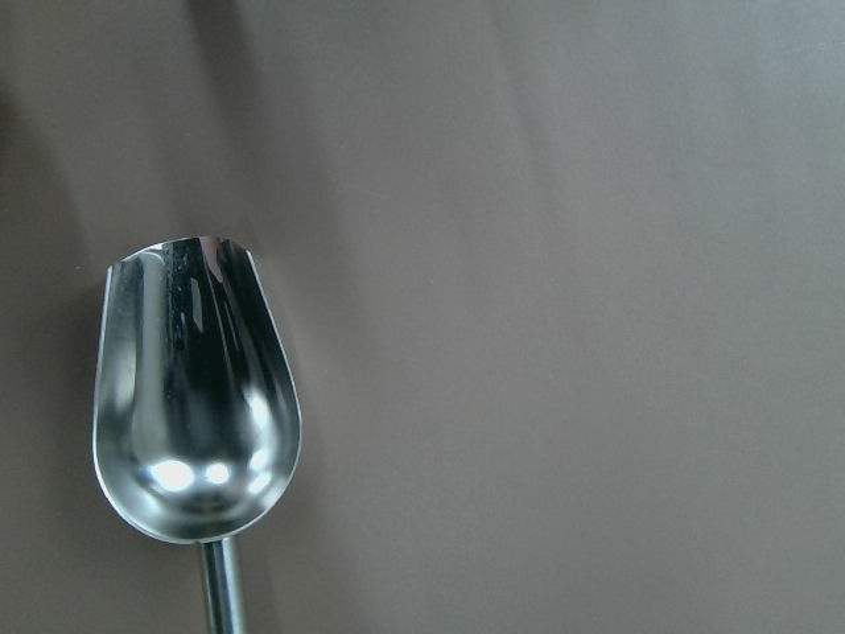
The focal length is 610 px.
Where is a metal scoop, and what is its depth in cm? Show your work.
Position in the image: (198, 423)
Edges: (94, 435), (300, 435)
Size in the image = 300 - 94 = 206 px
True size ≈ 9.7 cm
Depth = focal length * true size / size in the image = 610 * 9.7 / 206 = 28.7 cm
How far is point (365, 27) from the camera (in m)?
0.32
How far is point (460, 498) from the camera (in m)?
0.34
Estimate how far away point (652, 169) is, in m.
0.34
